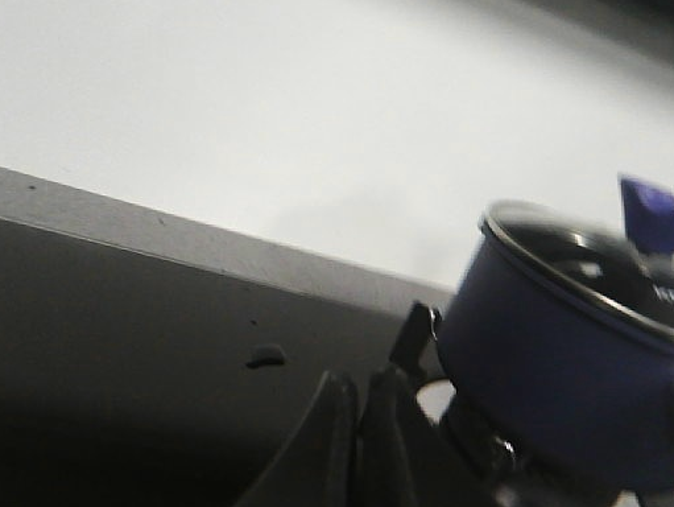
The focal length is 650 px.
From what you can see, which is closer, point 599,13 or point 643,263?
point 643,263

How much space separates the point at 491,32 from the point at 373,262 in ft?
0.77

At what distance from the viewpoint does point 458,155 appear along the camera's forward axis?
23.08 inches

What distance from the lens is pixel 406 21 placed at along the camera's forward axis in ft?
1.73

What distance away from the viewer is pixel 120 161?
0.55 metres

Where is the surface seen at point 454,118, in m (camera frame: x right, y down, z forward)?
(0.104, -0.120, 0.570)

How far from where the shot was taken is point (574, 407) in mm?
296

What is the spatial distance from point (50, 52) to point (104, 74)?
40 mm

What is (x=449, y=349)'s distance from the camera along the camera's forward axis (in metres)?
0.36

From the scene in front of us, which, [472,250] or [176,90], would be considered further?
[472,250]

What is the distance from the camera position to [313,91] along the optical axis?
21.42 inches

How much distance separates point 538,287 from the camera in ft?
0.98

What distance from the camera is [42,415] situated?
32.8 cm

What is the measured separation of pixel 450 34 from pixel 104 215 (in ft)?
1.05

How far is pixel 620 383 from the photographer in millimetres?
284

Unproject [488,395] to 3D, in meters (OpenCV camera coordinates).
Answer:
(0.076, 0.071, 0.327)

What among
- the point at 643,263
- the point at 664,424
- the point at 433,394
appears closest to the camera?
the point at 664,424

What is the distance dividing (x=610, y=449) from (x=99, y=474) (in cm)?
23.2

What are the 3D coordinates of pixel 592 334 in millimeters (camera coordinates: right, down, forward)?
(112, 35, 283)

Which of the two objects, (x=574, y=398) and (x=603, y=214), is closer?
(x=574, y=398)

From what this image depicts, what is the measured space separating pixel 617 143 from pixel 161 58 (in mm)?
414

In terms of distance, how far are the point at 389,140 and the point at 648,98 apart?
0.794ft

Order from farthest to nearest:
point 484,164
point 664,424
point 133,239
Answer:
point 484,164, point 133,239, point 664,424
